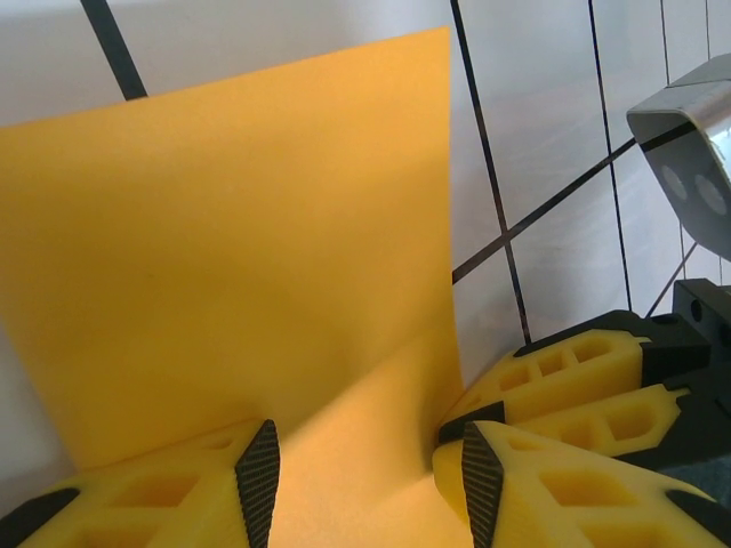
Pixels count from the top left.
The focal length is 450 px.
<question>The point at (x=96, y=502) or the point at (x=288, y=125): which one is farther away from the camera?</question>
<answer>the point at (x=288, y=125)</answer>
<question>Which is at less depth: the point at (x=492, y=442) or the point at (x=617, y=143)?</question>
<answer>the point at (x=492, y=442)</answer>
<question>Estimate depth: the point at (x=263, y=59).</question>
<answer>approx. 0.093 m</answer>
<question>Say how far the point at (x=96, y=502) is from the point at (x=468, y=491).</question>
<answer>approx. 0.066 m</answer>
